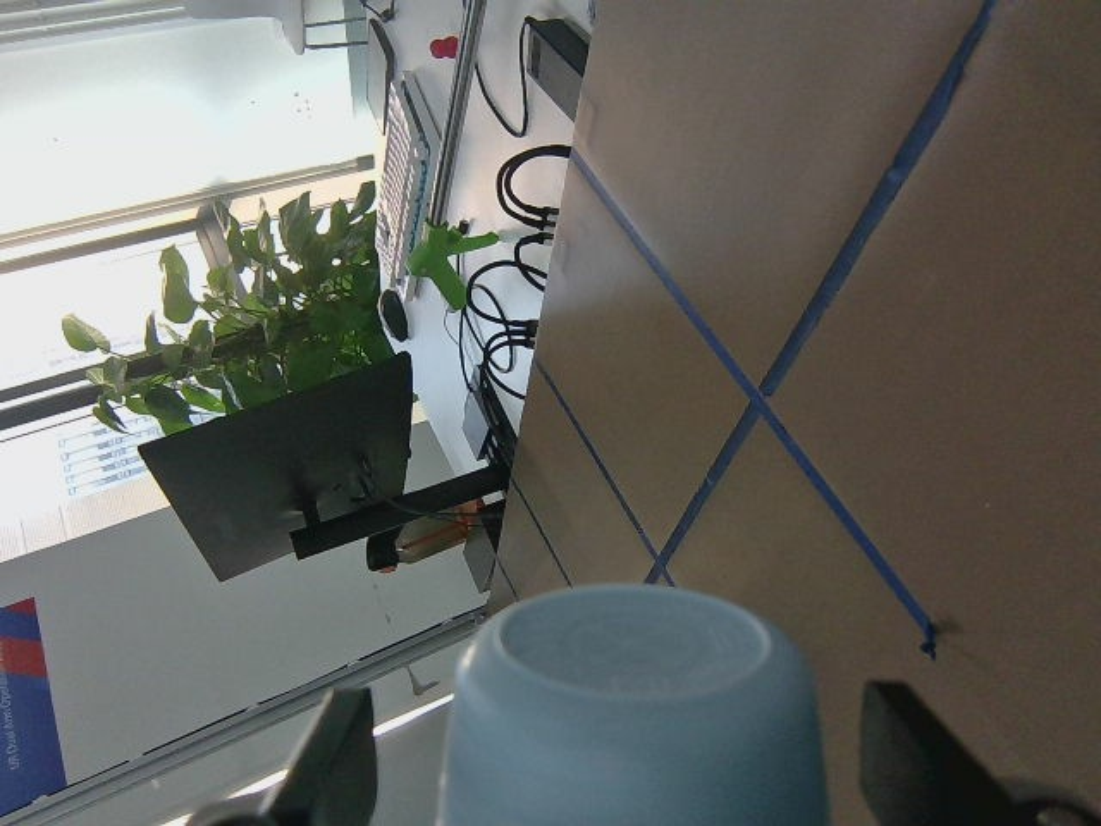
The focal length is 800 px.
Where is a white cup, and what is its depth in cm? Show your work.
Pixel: (613, 704)
Endpoints: (453, 705), (814, 705)
Size in pixels = 814 - 453 = 361 px
Actual size: about 6.3 cm
Depth = focal length * actual size / size in pixels = 800 * 6.3 / 361 = 14.0 cm
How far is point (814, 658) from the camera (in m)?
0.509
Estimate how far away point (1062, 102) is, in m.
0.268
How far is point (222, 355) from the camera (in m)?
2.888
